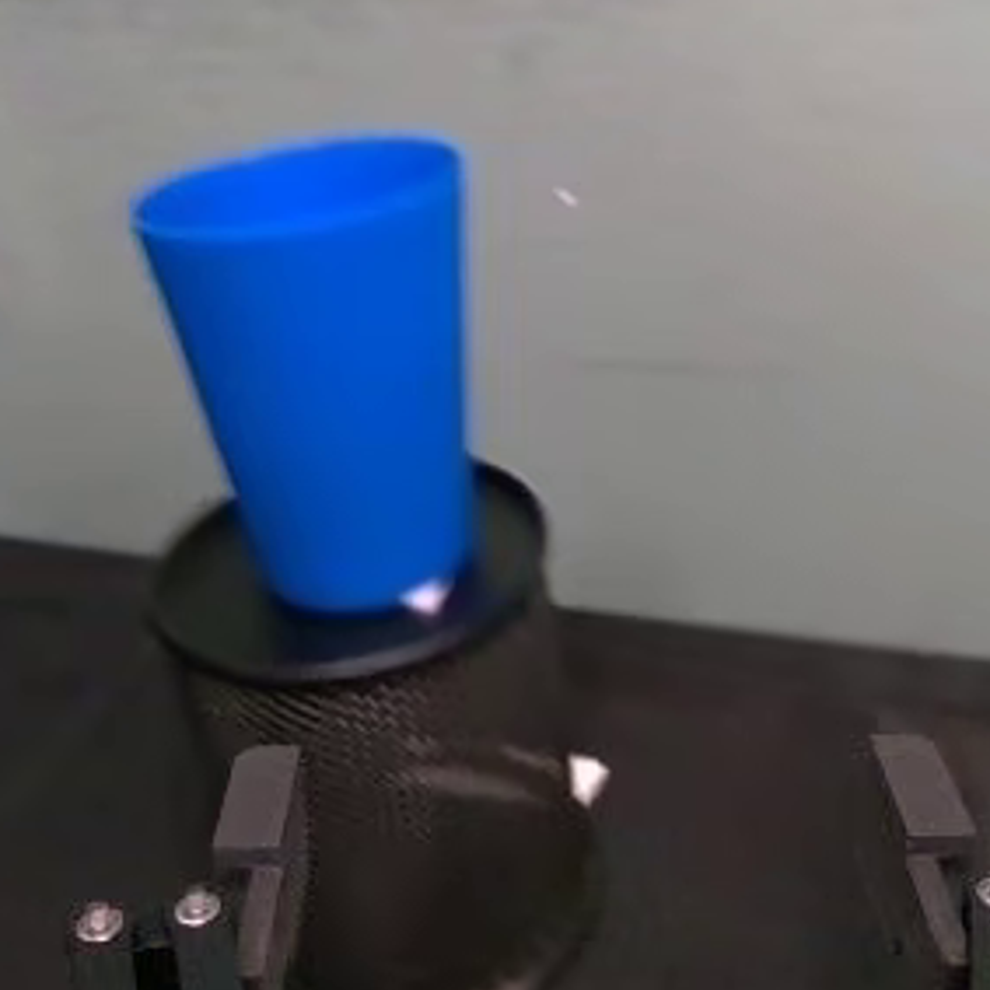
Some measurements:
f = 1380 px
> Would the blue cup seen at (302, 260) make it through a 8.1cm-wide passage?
Yes
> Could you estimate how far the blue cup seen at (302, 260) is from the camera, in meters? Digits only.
0.232
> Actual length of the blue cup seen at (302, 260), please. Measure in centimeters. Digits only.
9.5
